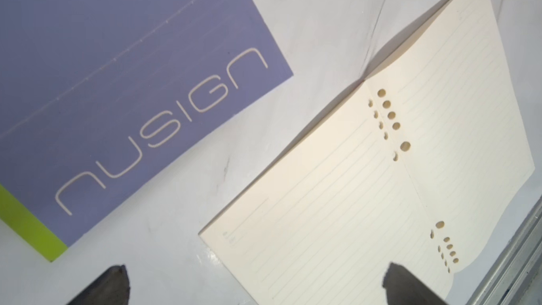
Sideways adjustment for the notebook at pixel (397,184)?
For the notebook at pixel (397,184): 111 mm right.

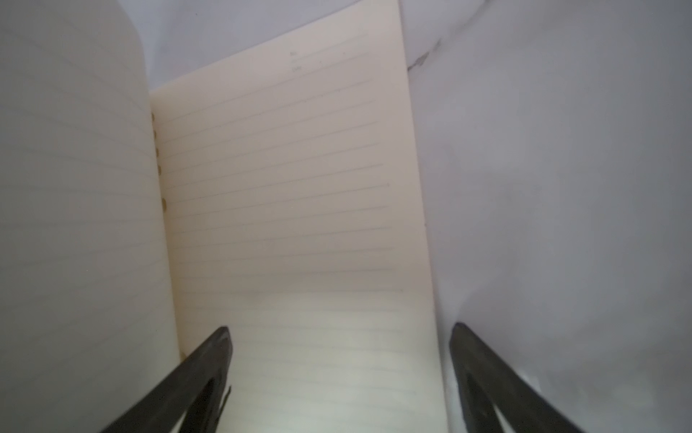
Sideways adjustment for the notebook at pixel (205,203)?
For the notebook at pixel (205,203): 70 mm left.

